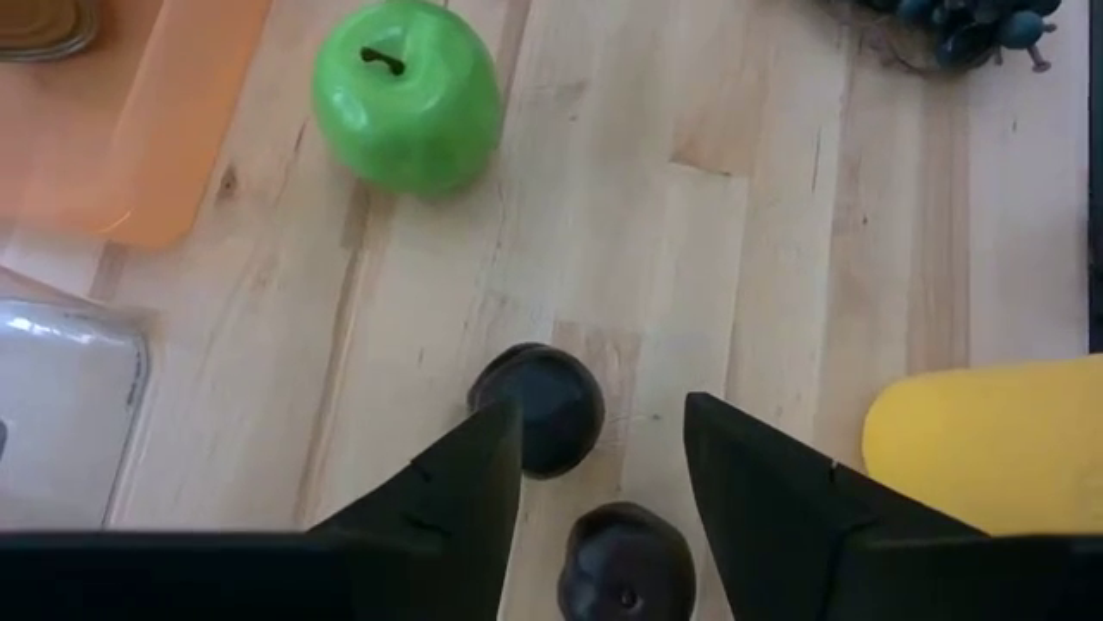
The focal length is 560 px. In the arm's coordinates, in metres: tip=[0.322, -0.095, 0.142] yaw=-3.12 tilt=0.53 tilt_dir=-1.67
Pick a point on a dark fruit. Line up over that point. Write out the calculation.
Dark fruit: pixel (629, 577)
Where the gripper would land: (564, 415)
Offset right in the picture ~ 0.024 m
Offset up in the picture ~ -0.061 m
Picture right, in the arm's axes = (cos(yaw), sin(yaw)) = (cos(-3.12), sin(-3.12)) = (-1.000, -0.022)
Picture up, in the arm's axes = (-sin(yaw), cos(yaw)) = (0.022, -1.000)
Move = offset right * picture right + offset up * picture up = 0.024 * (-1.000, -0.022) + (-0.061) * (0.022, -1.000) = (-0.025, 0.060) m
New position = tip + move = (0.322, -0.095) + (-0.025, 0.060) = (0.297, -0.035) m
Distance to move = sqrt((-0.025)**2 + 0.060**2) = 0.065 m
Lined up to begin with (within 0.02 m)? 0.065 >= 0.02, so no
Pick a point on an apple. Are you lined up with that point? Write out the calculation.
Apple: pixel (407, 100)
Where the gripper would land: (564, 415)
Offset right in the picture ~ -0.061 m
Offset up in the picture ~ 0.119 m
Picture right, in the arm's axes = (cos(yaw), sin(yaw)) = (cos(-3.12), sin(-3.12)) = (-1.000, -0.022)
Picture up, in the arm's axes = (-sin(yaw), cos(yaw)) = (0.022, -1.000)
Move = offset right * picture right + offset up * picture up = -0.061 * (-1.000, -0.022) + 0.119 * (0.022, -1.000) = (0.064, -0.118) m
New position = tip + move = (0.322, -0.095) + (0.064, -0.118) = (0.386, -0.213) m
Distance to move = sqrt(0.064**2 + (-0.118)**2) = 0.134 m
Lined up (within 0.02 m)? 0.134 >= 0.02, so no
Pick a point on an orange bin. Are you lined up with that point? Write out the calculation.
Orange bin: pixel (124, 178)
Where the gripper would land: (564, 415)
Offset right in the picture ~ -0.173 m
Offset up in the picture ~ 0.091 m
Picture right, in the arm's axes = (cos(yaw), sin(yaw)) = (cos(-3.12), sin(-3.12)) = (-1.000, -0.022)
Picture up, in the arm's axes = (-sin(yaw), cos(yaw)) = (0.022, -1.000)
Move = offset right * picture right + offset up * picture up = -0.173 * (-1.000, -0.022) + 0.091 * (0.022, -1.000) = (0.175, -0.087) m
New position = tip + move = (0.322, -0.095) + (0.175, -0.087) = (0.497, -0.182) m
Distance to move = sqrt(0.175**2 + (-0.087)**2) = 0.195 m
Lined up (within 0.02 m)? 0.195 >= 0.02, so no
